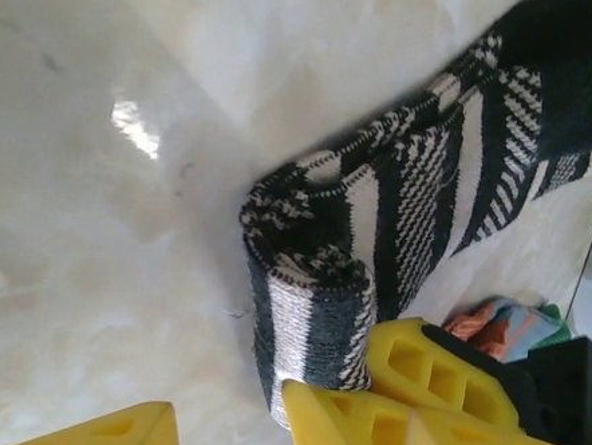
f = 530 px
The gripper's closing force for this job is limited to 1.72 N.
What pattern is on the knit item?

It has black and white bands, some with diagonal or speckled patterning.

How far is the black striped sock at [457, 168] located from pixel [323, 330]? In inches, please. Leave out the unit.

2.8

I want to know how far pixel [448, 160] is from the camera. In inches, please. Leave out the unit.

6.1

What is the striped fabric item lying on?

A shiny pale floor

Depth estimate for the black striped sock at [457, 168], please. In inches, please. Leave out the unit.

6.4

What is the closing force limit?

The closing force limit is 1.72 N.

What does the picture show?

A folded, patterned knit item that looks like a sock lies on a shiny pale floor by yellow gripper fingers, with a small colourful bundle of cloth nearby.

